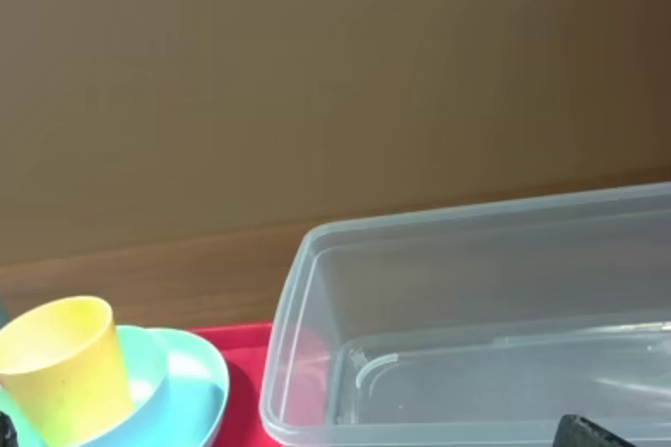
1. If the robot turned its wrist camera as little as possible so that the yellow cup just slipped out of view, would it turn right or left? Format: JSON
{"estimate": "right"}
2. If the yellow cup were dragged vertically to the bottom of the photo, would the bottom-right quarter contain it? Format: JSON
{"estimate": "no"}
